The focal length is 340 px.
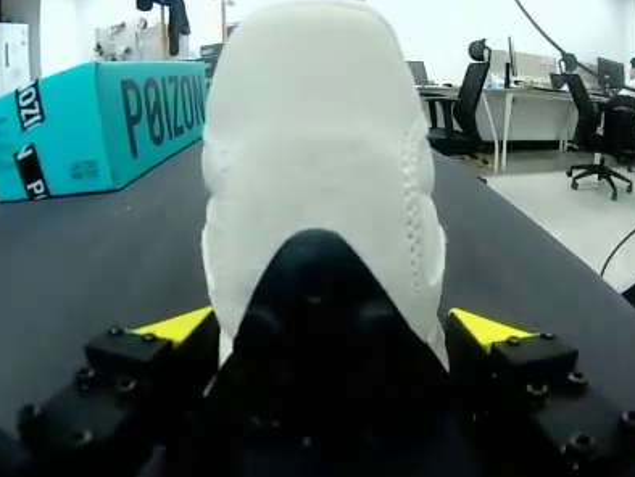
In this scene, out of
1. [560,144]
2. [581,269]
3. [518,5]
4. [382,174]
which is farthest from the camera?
[560,144]

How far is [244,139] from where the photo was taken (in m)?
0.064

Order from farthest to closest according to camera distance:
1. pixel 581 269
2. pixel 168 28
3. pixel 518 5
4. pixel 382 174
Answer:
pixel 518 5, pixel 168 28, pixel 581 269, pixel 382 174

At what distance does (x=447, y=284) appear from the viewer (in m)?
0.167

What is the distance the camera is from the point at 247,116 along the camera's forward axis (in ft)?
0.209

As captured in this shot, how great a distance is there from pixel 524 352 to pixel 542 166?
3.403m

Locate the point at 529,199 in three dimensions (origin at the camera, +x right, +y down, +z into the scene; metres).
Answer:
(1.506, -0.242, 2.074)

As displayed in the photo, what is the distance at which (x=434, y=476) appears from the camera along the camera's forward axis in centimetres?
7.9

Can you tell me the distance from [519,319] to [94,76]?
1.426 ft

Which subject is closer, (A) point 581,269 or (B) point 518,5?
(A) point 581,269

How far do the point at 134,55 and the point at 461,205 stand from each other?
3611 mm

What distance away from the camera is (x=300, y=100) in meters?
0.062

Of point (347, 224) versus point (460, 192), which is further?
point (460, 192)

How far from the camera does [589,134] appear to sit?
189.3 cm

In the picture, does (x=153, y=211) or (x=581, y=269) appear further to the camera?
(x=153, y=211)

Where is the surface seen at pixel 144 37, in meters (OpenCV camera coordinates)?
(-1.702, -1.864, 2.536)

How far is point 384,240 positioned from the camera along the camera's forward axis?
0.217 feet

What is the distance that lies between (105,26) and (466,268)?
4010mm

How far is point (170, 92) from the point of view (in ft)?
1.591

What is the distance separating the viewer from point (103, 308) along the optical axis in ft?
0.523

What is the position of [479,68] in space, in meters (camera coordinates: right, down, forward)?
(1.101, -1.124, 1.899)

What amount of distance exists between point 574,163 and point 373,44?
374.4cm

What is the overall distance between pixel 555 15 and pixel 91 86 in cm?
403.0
